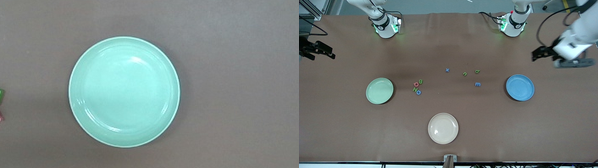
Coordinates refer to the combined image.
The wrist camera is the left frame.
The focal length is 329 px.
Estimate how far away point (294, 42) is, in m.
0.580
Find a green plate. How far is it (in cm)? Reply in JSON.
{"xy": [124, 91], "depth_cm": 60.5}
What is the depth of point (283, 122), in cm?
60.4
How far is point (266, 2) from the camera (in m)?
0.571
